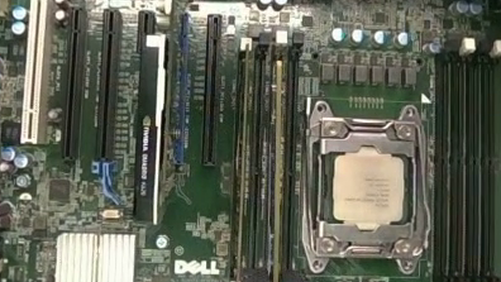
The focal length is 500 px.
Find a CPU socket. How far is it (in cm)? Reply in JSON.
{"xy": [363, 200], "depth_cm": 29.8}
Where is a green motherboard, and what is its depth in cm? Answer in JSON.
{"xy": [347, 33], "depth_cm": 31.2}
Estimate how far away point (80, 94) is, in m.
0.295
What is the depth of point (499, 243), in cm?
30.8
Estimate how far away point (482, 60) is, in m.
0.307
